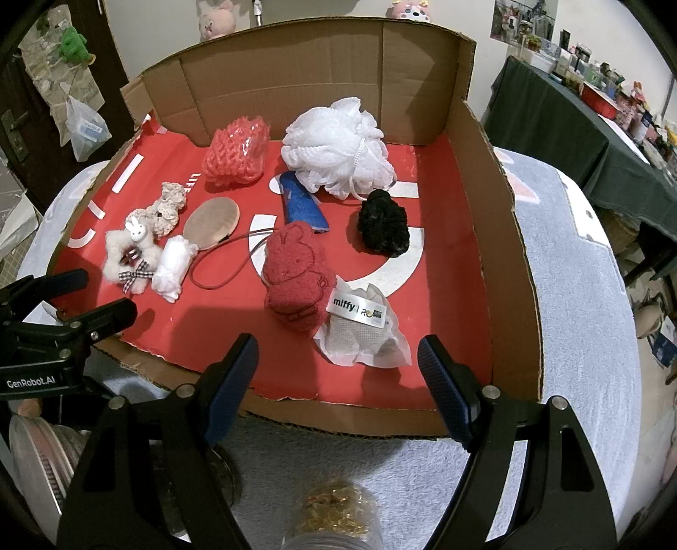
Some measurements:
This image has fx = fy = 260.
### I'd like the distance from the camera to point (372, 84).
About 19.9 cm.

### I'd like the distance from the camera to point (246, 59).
About 18.2 cm.

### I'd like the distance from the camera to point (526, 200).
About 21.1 cm.

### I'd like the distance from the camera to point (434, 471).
About 11.1 cm.

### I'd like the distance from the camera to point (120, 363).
About 10.9 cm.

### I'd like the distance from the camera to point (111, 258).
About 15.7 cm.

